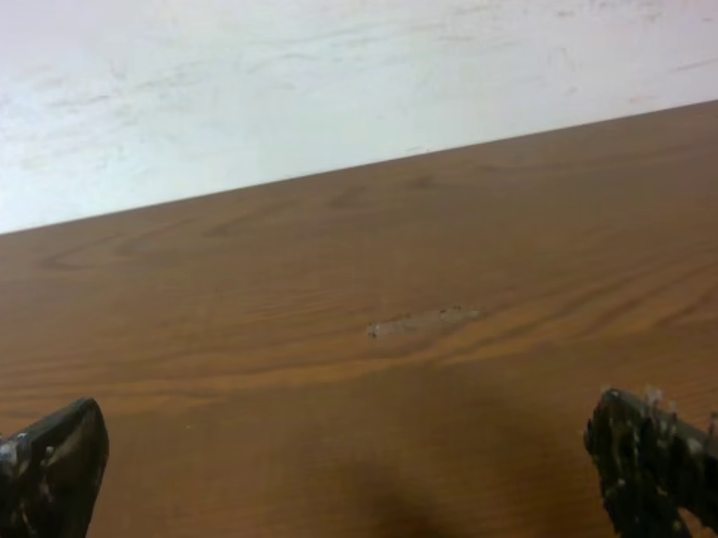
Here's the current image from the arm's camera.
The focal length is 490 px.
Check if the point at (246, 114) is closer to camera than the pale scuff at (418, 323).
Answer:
no
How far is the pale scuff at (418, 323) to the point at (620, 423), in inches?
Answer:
about 10.1 in
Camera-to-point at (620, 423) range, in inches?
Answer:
about 3.5 in
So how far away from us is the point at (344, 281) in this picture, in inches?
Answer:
about 15.7 in
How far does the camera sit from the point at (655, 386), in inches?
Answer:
about 10.8 in
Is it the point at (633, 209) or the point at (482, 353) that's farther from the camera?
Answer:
the point at (633, 209)
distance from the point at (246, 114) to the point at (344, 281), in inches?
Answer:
about 10.8 in
